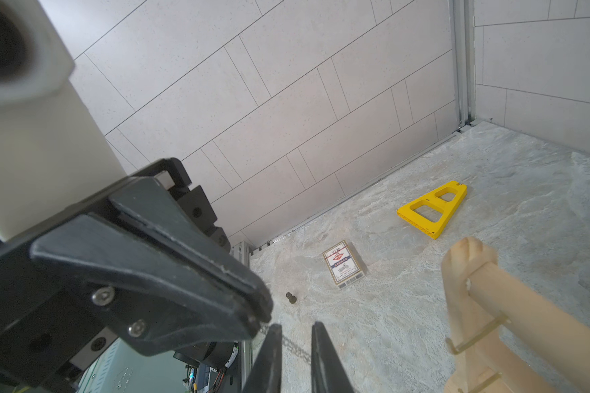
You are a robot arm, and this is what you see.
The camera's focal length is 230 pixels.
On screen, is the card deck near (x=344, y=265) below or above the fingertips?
above
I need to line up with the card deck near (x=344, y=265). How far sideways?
right by 0.100 m
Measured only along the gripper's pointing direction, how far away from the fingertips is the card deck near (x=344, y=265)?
0.310 m
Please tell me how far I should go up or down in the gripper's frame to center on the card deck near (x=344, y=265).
down by 0.234 m
